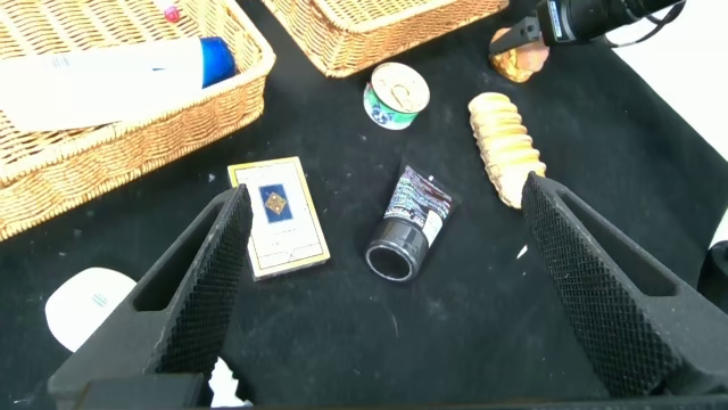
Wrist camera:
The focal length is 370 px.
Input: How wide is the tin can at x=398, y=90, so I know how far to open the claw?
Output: Best guess: 60 mm.
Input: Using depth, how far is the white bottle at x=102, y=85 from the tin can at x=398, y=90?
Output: Straight line: 257 mm.
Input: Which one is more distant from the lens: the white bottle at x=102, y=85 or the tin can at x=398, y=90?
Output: The more distant is the tin can.
